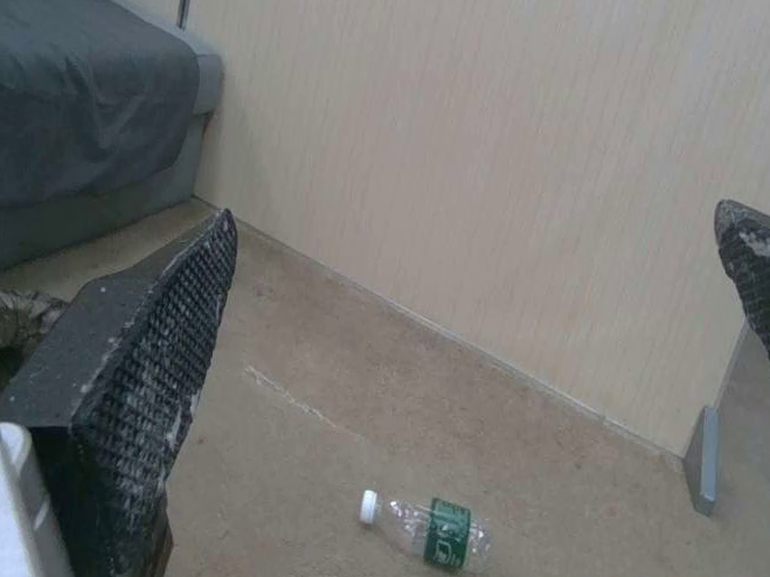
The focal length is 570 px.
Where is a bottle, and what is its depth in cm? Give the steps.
Position in the image: (441, 533)
Edge pixels: (361, 505), (488, 550)
Span in pixels = √((488 − 361)² + (550 − 505)²) = 135 px
Actual span ≈ 19.3 cm
Distance = focal length × actual span ÷ span in pixels = 570 × 19.3 ÷ 135 = 81.5 cm
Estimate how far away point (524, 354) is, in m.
1.289
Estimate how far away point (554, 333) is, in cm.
126.2
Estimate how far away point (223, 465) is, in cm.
77.8
